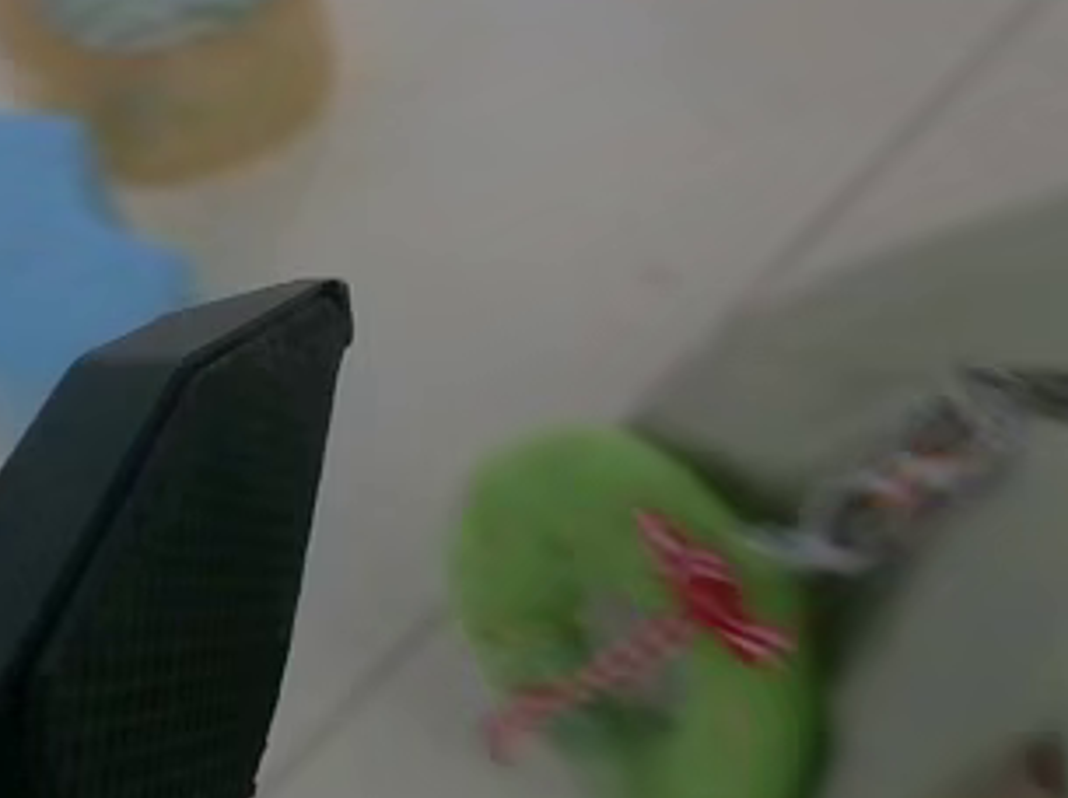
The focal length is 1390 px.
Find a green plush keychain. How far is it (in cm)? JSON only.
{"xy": [635, 631], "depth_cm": 21.9}
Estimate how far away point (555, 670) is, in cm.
22.5
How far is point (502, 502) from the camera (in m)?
0.228
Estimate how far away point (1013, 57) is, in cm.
49.5
